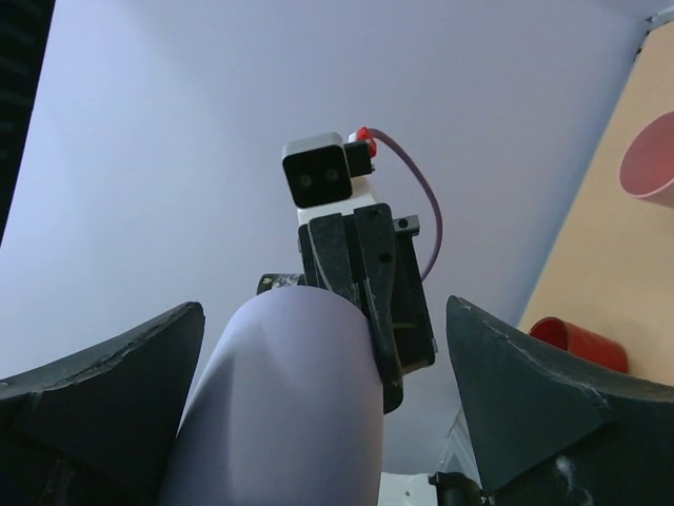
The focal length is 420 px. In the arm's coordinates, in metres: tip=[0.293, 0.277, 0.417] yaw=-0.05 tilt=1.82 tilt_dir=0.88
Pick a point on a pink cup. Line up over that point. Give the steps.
Pink cup: at (647, 168)
Spot straight below the gripper: (324, 309)
Error right in the image ≈ 0.175 m
Error up in the image ≈ 0.292 m
Image right, in the arm's axes = (cos(yaw), sin(yaw)) = (cos(-0.05), sin(-0.05)) = (0.999, -0.050)
Image up, in the arm's axes = (-sin(yaw), cos(yaw)) = (0.050, 0.999)
Move = error right * image right + error up * image up = 0.175 * (0.999, -0.050) + 0.292 * (0.050, 0.999) = (0.189, 0.283) m
Target = tip + move = (0.293, 0.277) + (0.189, 0.283) = (0.482, 0.560) m
Distance to move = sqrt(0.189^2 + 0.283^2) = 0.340 m
Lined up before moving (within 0.02 m)? 0.340 >= 0.02, so no
